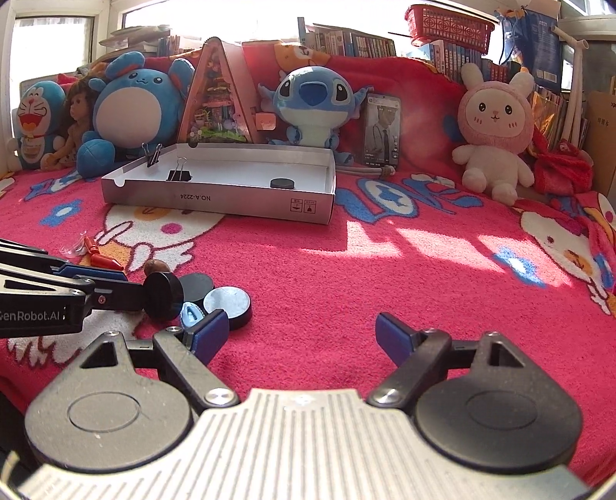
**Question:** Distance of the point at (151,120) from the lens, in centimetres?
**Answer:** 46.2 centimetres

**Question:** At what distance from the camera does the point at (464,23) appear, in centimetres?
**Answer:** 43.6 centimetres

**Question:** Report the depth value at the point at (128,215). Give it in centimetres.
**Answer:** 29.4 centimetres

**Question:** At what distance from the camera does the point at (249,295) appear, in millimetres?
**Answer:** 207 millimetres

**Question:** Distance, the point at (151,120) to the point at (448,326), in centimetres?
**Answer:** 57.3 centimetres

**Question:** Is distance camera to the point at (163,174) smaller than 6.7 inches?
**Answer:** No

